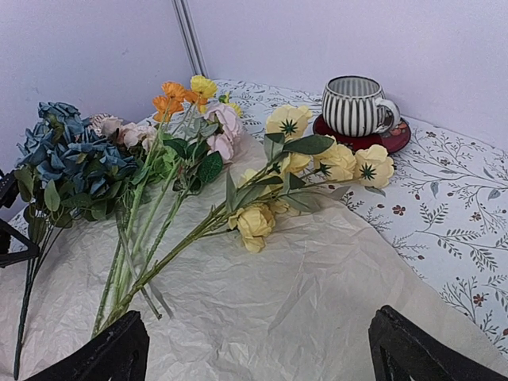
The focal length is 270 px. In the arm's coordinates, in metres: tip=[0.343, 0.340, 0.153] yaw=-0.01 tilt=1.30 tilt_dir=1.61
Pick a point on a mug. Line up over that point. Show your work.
Mug: at (355, 105)
Going straight down, the gripper lands at: (290, 378)
Gap right in the picture ≈ 0.130 m
Gap up in the picture ≈ 0.299 m
Picture right, in the arm's axes = (cos(yaw), sin(yaw)) = (cos(-0.01), sin(-0.01)) = (1.000, -0.010)
Picture up, in the arm's axes = (-sin(yaw), cos(yaw)) = (0.010, 1.000)
Move = gap right * picture right + gap up * picture up = 0.130 * (1.000, -0.010) + 0.299 * (0.010, 1.000) = (0.133, 0.298) m
New position = tip + move = (0.343, 0.340) + (0.133, 0.298) = (0.476, 0.638) m
Distance to move = sqrt(0.133^2 + 0.298^2) = 0.326 m
Lined up already (within 0.02 m)? 0.326 >= 0.02, so no
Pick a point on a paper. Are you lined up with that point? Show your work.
Paper: at (284, 313)
Going straight down, the gripper lands at: (290, 378)
Gap right in the picture ≈ -0.001 m
Gap up in the picture ≈ 0.062 m
Picture right, in the arm's axes = (cos(yaw), sin(yaw)) = (cos(-0.01), sin(-0.01)) = (1.000, -0.010)
Picture up, in the arm's axes = (-sin(yaw), cos(yaw)) = (0.010, 1.000)
Move = gap right * picture right + gap up * picture up = -0.001 * (1.000, -0.010) + 0.062 * (0.010, 1.000) = (0.000, 0.062) m
New position = tip + move = (0.343, 0.340) + (0.000, 0.062) = (0.343, 0.402) m
Distance to move = sqrt(0.000^2 + 0.062^2) = 0.062 m
Lined up (within 0.02 m)? 0.062 >= 0.02, so no
